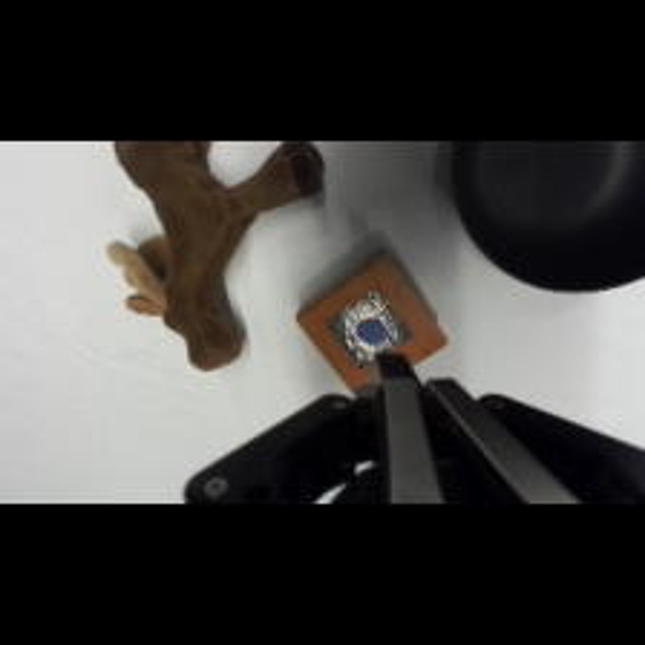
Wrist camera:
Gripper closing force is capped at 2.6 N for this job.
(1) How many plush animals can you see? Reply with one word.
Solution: One
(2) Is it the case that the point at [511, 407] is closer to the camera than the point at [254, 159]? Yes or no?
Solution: yes
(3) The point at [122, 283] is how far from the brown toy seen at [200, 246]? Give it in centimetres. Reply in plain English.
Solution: The real-world distance between the brown toy seen at [200, 246] and the point at [122, 283] is approximately 11.7 centimeters.
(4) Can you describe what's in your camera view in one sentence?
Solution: A brown plush animal with tan antlers, an orange-brown square object with a silvery patch and blue centre, and a dark round bowl or pan lie on a white surface, with my black gripper at the bottom.
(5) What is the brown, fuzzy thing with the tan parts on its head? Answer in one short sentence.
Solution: It is a plush toy animal that looks like a moose.
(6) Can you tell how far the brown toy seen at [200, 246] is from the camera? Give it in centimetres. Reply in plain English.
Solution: The distance from the camera to the brown toy seen at [200, 246] is 25.4 centimeters.
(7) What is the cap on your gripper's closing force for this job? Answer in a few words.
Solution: 2.6 N
